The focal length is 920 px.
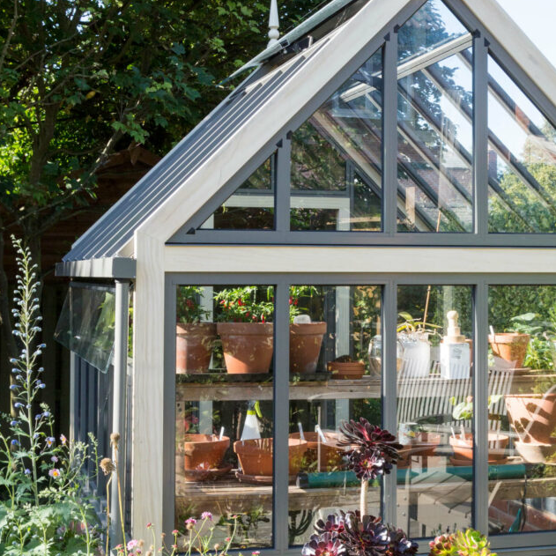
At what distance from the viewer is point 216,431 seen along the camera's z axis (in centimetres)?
485

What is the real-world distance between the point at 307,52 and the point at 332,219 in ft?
4.31

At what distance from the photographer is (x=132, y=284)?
15.6 ft

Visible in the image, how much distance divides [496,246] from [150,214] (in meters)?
1.90

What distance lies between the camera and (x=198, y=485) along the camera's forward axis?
482cm

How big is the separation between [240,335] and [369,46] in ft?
5.57

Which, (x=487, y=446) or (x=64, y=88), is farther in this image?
(x=64, y=88)

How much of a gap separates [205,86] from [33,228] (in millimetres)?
2261

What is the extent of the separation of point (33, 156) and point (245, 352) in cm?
549

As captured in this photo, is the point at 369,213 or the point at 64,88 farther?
the point at 64,88

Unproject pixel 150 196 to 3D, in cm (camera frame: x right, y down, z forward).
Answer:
(-82, -53, 598)

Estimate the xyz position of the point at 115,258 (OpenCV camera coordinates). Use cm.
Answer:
(-80, -10, 458)

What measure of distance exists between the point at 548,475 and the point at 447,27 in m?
2.59

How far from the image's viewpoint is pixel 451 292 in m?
5.08

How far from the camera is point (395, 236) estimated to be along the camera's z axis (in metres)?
4.96

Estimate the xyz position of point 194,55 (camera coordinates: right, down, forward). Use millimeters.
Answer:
(-881, -2343, 9787)

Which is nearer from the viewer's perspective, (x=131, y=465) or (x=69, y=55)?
(x=131, y=465)

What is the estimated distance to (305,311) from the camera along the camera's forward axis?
494cm

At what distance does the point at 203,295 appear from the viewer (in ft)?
15.9

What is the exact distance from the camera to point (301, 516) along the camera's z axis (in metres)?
4.94

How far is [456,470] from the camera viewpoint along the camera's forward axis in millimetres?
5097
